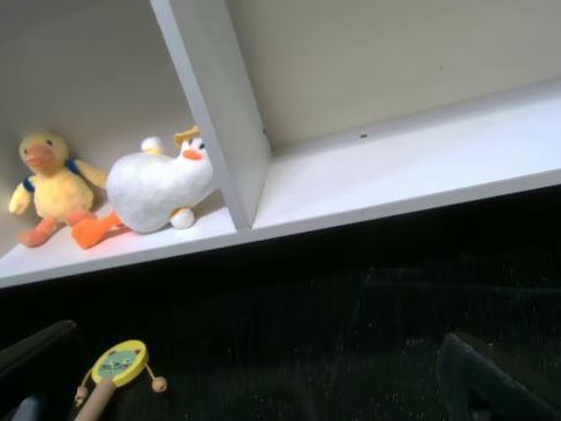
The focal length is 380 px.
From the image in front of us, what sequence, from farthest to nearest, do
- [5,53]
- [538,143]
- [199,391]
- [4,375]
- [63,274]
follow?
[5,53] > [63,274] > [538,143] > [199,391] > [4,375]

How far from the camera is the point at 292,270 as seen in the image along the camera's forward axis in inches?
15.80

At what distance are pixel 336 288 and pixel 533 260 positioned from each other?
16.6 cm

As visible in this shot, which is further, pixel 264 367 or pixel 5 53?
pixel 5 53

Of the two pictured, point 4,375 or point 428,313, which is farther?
point 428,313

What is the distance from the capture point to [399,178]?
1.081ft

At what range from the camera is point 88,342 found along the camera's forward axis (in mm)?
387

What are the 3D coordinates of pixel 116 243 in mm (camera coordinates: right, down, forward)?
(-159, 32, 363)

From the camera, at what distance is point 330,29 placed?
0.426 m

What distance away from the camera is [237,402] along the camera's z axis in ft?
0.911

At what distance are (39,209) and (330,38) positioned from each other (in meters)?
0.389

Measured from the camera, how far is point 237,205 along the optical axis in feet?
1.045

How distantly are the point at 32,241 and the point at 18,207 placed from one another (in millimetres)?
50

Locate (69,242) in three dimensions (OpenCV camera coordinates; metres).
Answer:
(-0.226, 0.034, 0.399)

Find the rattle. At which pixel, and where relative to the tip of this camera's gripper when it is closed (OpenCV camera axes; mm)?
(118, 365), offset (-137, 103, 226)

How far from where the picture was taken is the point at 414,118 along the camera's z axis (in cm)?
45.2

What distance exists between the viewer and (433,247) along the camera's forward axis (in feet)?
1.228

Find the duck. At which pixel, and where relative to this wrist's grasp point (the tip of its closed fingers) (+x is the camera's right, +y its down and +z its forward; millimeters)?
[52, 186], offset (-263, -59, 335)

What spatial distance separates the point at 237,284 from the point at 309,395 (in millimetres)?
160
